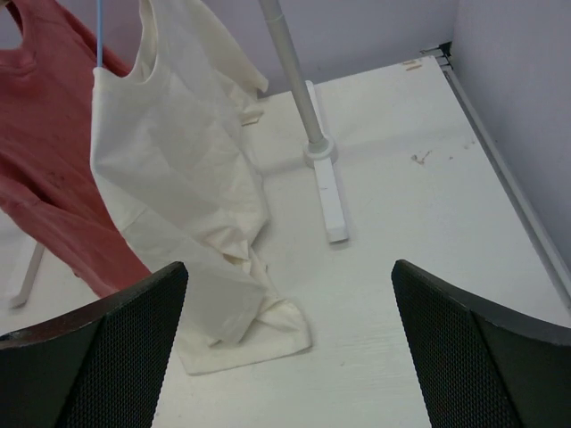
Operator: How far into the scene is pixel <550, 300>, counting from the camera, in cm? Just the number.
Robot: 41.1
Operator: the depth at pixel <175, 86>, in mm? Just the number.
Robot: 431
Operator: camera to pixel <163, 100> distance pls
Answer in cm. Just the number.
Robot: 40.4
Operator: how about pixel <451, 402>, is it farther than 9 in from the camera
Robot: No
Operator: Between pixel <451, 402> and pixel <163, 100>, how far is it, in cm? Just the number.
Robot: 40.9
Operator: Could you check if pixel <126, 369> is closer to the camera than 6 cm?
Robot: No
